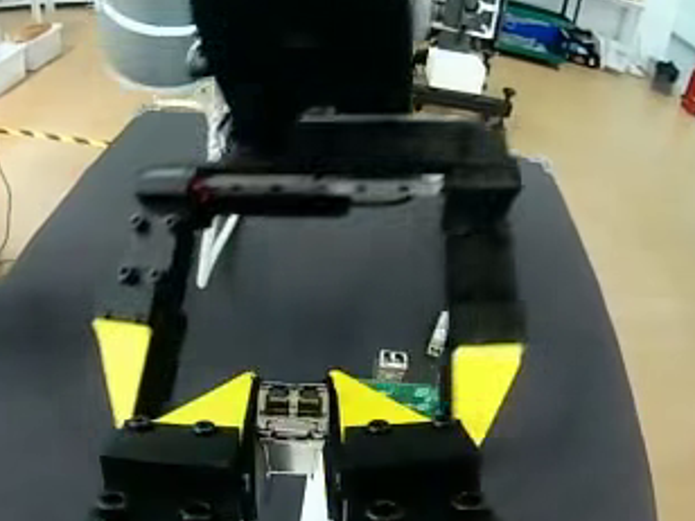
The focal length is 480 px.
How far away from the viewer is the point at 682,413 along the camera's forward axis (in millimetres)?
1240

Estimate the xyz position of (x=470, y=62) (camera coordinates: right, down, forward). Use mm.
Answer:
(652, -1007, 2252)

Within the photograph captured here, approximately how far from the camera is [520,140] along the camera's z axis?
2.406 metres

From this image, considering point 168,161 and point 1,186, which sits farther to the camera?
point 1,186

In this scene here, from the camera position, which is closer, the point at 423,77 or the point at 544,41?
the point at 423,77

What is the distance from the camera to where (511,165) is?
13.9cm

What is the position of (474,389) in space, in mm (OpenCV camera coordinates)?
(33, 33, 116)

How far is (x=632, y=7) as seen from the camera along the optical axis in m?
3.480

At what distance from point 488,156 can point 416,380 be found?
313mm

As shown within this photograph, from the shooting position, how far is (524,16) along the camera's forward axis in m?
3.264

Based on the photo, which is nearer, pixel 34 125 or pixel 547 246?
pixel 547 246

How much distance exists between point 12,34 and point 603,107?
170.06 inches

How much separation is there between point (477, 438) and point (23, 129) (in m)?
2.627

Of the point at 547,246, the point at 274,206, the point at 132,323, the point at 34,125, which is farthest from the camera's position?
the point at 34,125

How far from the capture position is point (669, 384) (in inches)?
52.37

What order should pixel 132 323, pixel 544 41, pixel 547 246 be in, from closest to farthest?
pixel 132 323
pixel 547 246
pixel 544 41

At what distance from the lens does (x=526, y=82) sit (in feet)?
10.037

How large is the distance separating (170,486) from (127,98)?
2.654 metres

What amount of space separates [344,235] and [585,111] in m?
2.982

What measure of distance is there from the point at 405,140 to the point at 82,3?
4929 mm

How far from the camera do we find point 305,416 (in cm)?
11.5

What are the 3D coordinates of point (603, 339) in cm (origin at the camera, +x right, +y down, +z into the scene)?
(28.6, 9.4, 47.3)

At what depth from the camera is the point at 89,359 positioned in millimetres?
382
